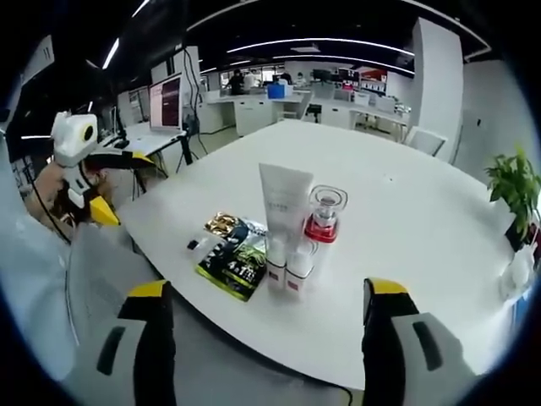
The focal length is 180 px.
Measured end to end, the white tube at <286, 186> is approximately 7.6 cm.
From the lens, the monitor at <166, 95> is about 53.7 cm away.
